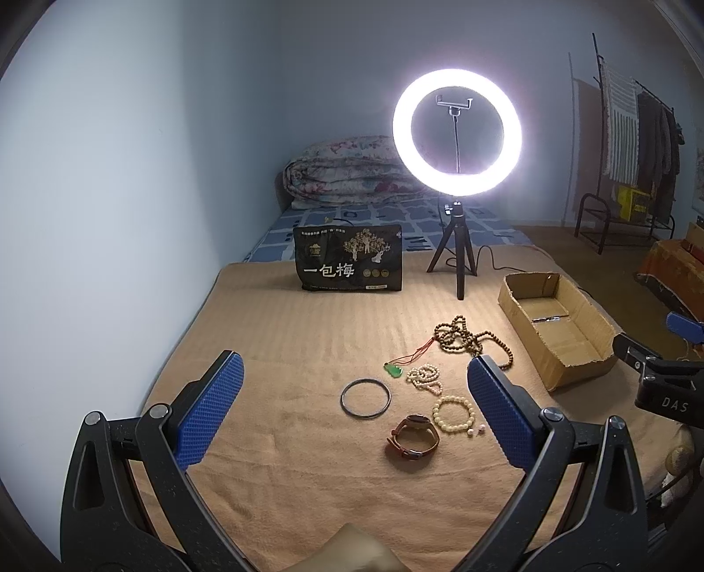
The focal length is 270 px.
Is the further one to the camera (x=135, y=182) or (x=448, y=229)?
(x=448, y=229)

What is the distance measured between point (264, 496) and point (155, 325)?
36.9 centimetres

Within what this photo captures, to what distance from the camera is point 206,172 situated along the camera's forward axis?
0.608 m

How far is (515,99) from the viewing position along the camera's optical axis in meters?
1.342

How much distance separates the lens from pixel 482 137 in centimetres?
43.6

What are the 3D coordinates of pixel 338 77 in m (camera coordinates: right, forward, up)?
(-0.091, 1.336, 1.234)

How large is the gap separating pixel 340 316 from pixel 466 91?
1.672ft

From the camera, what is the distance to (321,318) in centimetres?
52.9

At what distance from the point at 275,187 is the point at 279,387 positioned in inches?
41.90

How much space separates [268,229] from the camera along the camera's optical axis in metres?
1.112

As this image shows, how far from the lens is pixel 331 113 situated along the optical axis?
146.1 centimetres

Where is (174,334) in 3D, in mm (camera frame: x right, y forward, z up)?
(-375, 472, -120)

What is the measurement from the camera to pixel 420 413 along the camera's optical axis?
0.327 m

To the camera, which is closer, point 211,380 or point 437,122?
point 211,380

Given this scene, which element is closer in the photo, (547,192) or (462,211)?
(462,211)

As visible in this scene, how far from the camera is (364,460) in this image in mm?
276

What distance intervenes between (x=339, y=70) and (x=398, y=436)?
1794mm

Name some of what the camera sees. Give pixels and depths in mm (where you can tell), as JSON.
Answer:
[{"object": "tan blanket", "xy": [286, 335], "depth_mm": 489}, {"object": "cream bead bracelet", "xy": [453, 409]}, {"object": "long brown bead necklace", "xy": [462, 337]}, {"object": "dark bangle", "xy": [365, 397]}, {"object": "red cord", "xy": [394, 371]}, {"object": "folded quilt", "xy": [348, 176], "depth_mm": 1222}]
